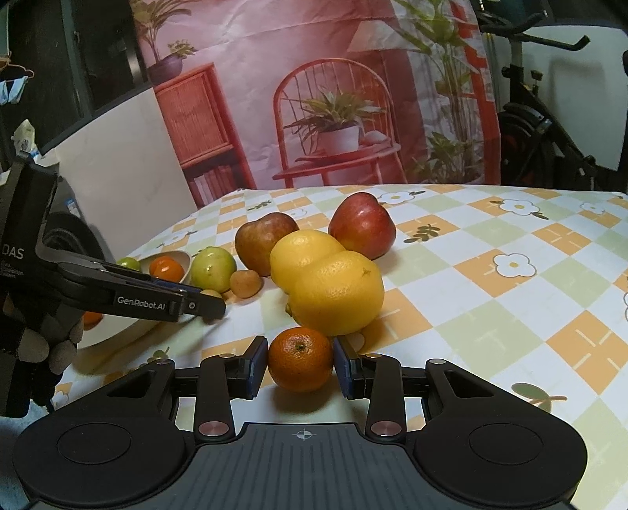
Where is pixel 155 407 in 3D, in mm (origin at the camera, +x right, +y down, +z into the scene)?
(-36, 33, 61)

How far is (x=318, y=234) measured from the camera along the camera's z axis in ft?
0.767

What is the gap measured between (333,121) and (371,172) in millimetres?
224

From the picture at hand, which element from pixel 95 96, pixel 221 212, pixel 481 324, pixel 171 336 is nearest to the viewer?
pixel 481 324

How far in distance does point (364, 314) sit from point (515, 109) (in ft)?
4.244

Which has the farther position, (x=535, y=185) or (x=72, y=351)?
(x=535, y=185)

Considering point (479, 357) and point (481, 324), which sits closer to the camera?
point (479, 357)

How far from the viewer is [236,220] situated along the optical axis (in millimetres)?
506

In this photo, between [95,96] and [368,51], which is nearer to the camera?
[368,51]

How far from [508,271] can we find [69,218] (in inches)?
54.95

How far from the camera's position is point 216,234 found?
1.549 ft

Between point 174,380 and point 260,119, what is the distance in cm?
91.2

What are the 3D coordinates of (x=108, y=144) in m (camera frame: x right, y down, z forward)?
(-0.853, -0.575, 1.009)

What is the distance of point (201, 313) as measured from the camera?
0.224 meters

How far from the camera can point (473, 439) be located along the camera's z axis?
0.047m

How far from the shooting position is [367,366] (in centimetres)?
10.2

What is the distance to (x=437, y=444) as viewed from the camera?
4.9cm

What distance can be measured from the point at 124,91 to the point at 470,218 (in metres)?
1.488

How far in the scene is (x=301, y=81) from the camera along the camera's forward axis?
784 millimetres

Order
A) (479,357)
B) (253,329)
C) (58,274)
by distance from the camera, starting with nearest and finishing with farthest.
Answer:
(58,274) → (479,357) → (253,329)

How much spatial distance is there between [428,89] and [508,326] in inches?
40.57

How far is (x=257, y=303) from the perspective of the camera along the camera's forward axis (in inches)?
10.47

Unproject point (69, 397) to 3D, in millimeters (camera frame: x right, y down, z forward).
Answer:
(-231, 124, 205)
